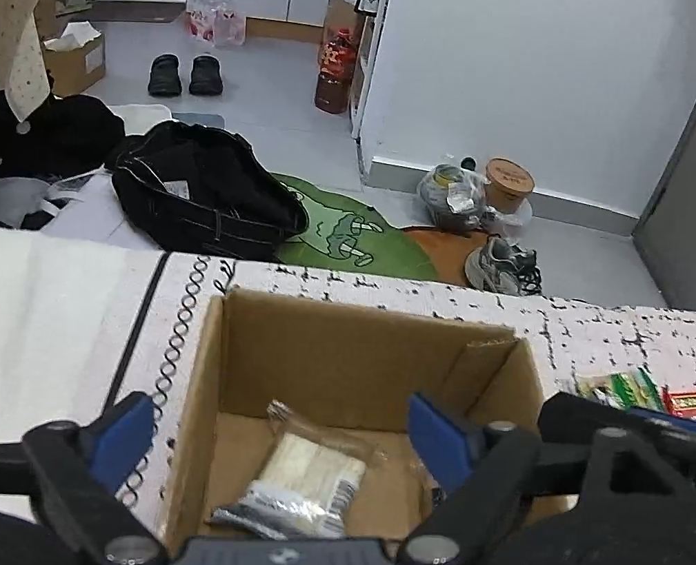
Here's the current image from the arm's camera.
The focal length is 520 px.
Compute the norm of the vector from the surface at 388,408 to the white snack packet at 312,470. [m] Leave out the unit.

0.061

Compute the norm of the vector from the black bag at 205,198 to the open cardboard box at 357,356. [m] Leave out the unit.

0.726

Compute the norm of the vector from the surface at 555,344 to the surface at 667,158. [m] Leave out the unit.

1.337

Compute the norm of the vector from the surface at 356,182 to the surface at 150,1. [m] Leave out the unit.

2.031

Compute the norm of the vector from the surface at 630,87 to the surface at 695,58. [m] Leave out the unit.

0.250

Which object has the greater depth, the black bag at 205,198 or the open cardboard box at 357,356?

black bag

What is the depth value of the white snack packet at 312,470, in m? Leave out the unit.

0.241

